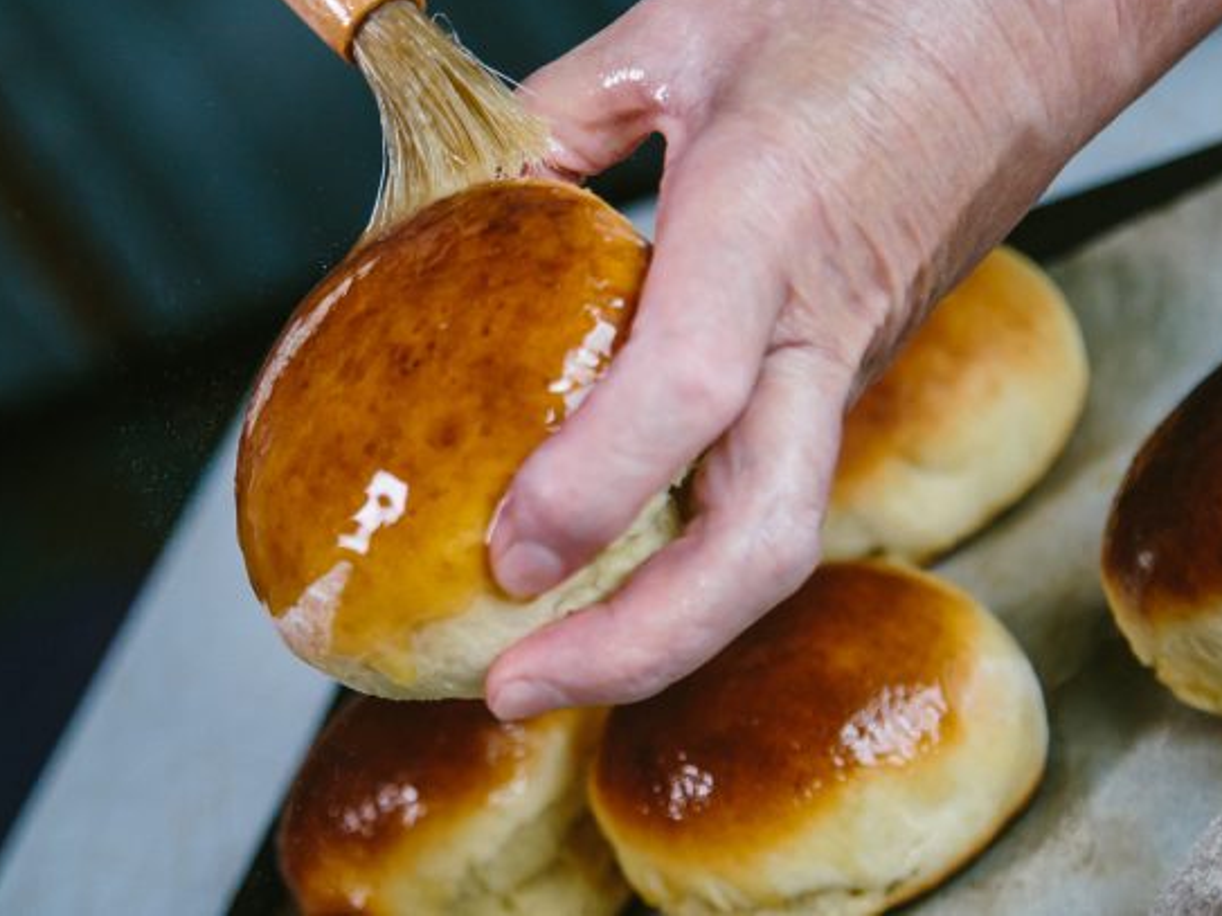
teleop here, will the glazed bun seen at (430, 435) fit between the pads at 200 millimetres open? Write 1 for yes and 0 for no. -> 1
